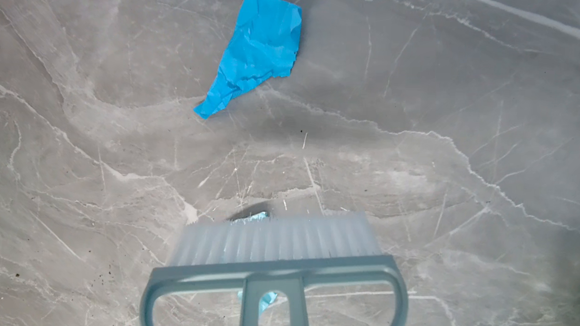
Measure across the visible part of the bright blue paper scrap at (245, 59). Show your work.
True span ≈ 4.7 cm
Edge pixels: (225, 50), (283, 76)
Apparent span = √((283 - 225)² + (76 - 50)²) = 64 px
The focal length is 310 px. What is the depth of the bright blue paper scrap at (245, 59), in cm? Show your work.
Depth = focal length × true span / apparent span = 310 × 4.7 / 64 = 22.8 cm
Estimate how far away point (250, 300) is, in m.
0.105
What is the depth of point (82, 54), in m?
0.267
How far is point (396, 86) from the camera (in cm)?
22.2
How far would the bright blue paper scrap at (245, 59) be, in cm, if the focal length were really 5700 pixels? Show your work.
Depth = focal length × true span / apparent span = 5700 × 4.7 / 64 = 418.6 cm
